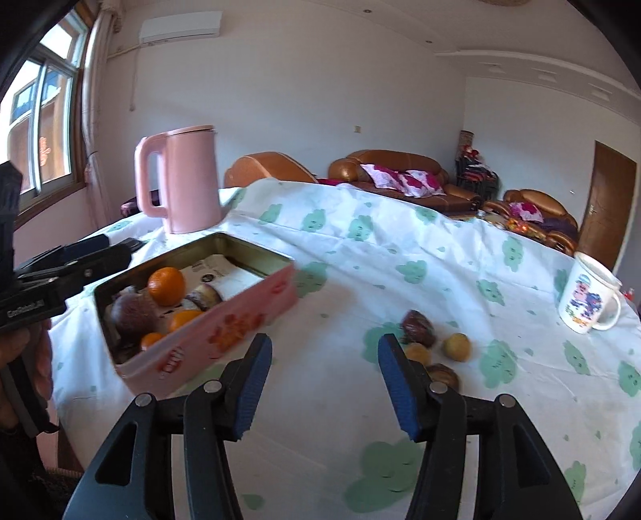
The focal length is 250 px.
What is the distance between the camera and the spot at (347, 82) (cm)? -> 225.1cm
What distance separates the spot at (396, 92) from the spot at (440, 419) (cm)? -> 372.3cm
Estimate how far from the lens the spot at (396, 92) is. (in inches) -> 101.6in
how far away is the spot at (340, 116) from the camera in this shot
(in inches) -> 96.3in
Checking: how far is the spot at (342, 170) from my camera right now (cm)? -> 250.1cm
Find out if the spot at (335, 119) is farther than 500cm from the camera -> no
